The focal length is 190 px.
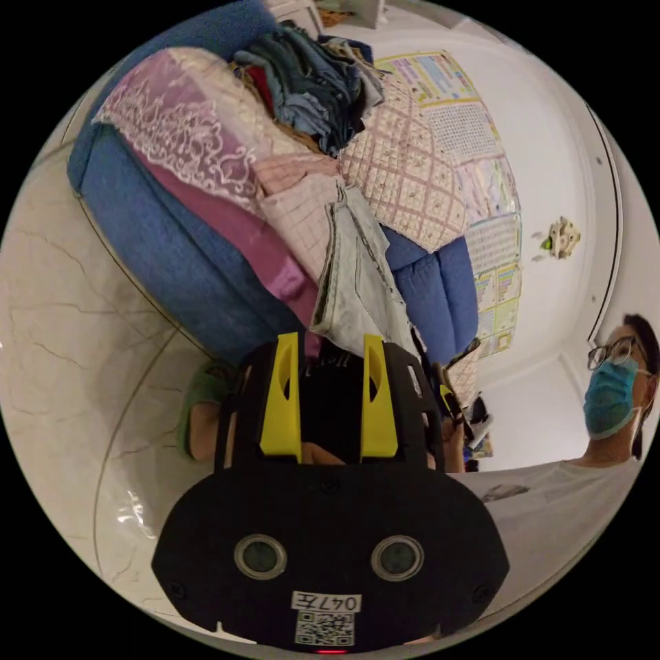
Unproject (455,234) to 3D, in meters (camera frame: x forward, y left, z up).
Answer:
(1.284, -1.009, 0.843)

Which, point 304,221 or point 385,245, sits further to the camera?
point 385,245

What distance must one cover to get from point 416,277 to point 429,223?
454 millimetres

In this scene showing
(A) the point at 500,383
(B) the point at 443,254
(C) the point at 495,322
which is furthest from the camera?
(A) the point at 500,383

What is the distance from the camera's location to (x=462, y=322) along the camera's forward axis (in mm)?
1888

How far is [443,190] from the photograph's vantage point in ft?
3.392

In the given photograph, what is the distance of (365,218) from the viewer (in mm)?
1067

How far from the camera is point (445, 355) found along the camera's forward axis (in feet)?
6.893

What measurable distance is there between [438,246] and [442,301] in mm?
532

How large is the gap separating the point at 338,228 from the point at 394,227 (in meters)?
0.986

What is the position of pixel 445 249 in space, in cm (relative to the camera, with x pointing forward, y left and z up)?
(140.3, -95.7, 74.4)

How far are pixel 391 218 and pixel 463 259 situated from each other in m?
0.892

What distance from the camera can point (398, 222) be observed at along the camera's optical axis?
114.9cm

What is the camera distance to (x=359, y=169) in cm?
92.2

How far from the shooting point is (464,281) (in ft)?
5.233

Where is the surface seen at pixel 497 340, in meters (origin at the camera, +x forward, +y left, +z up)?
(2.788, -2.999, -0.072)

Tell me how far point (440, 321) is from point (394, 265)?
771 mm

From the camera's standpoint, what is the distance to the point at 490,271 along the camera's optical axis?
1976mm

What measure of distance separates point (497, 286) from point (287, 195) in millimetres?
3039

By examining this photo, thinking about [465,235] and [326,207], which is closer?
[326,207]

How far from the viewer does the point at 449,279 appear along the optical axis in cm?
155.7

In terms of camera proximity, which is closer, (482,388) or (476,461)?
(476,461)

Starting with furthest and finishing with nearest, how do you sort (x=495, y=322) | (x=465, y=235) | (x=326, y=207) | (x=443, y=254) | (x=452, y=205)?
(x=495, y=322), (x=465, y=235), (x=443, y=254), (x=452, y=205), (x=326, y=207)
